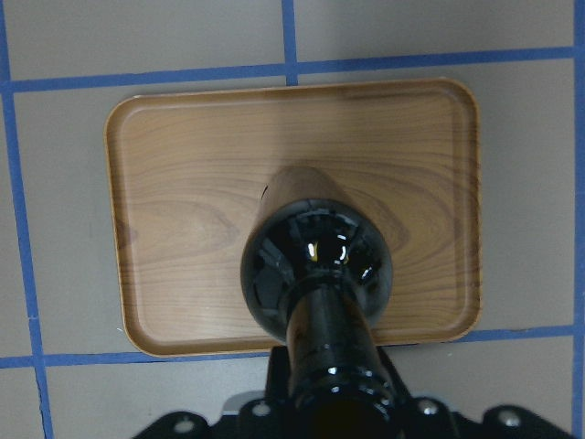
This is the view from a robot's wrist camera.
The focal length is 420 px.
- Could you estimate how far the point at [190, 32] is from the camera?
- 35.3 centimeters
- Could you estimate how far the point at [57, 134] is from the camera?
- 36.2 centimeters
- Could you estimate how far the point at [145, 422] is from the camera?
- 38.9 centimeters
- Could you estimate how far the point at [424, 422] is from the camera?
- 10.7 centimeters
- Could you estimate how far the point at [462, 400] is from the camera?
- 38.6 centimeters
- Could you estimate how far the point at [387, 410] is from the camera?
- 11.3 centimeters
